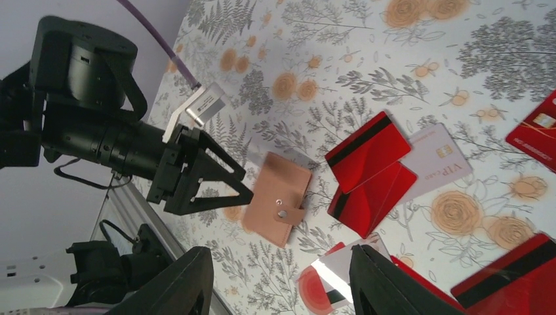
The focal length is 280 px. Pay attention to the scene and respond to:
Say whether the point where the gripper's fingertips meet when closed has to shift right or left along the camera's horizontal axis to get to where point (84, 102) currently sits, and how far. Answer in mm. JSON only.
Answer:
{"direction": "left", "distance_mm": 173}

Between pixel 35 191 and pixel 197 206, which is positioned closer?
pixel 197 206

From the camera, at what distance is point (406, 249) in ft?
0.891

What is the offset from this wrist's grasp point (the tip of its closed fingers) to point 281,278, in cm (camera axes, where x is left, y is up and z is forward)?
(-0.1, -11.6, 26.1)

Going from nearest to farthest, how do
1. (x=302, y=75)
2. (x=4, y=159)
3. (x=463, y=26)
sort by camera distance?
(x=4, y=159), (x=463, y=26), (x=302, y=75)

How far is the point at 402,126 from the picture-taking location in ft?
0.950

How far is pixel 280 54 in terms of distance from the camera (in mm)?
410

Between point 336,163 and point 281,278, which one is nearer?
point 336,163

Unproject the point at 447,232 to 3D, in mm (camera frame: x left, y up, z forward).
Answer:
(-152, -66, 253)

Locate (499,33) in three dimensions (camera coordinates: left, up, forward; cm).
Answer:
(-19.7, 11.2, 24.8)

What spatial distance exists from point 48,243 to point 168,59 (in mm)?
529

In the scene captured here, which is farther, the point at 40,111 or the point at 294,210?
the point at 294,210

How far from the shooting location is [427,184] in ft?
0.875

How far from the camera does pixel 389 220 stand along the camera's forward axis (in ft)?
0.938

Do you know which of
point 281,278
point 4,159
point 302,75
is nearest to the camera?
point 4,159

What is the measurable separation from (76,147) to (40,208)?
20.39 inches

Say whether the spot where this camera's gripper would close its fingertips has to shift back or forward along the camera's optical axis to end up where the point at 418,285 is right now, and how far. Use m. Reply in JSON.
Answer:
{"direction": "back", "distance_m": 0.032}

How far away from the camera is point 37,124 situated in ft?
0.774

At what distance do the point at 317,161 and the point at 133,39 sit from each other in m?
0.510

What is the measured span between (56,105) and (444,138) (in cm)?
35.6

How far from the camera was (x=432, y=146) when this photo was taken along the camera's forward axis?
0.881 ft

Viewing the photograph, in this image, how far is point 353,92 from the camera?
0.330 meters

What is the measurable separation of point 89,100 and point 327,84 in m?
0.255

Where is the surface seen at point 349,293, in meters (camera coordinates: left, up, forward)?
(-0.076, -0.142, 0.300)

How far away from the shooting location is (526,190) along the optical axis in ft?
0.732

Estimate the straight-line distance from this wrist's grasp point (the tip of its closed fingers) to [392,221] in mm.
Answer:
221

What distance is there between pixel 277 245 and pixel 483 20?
1.074 feet
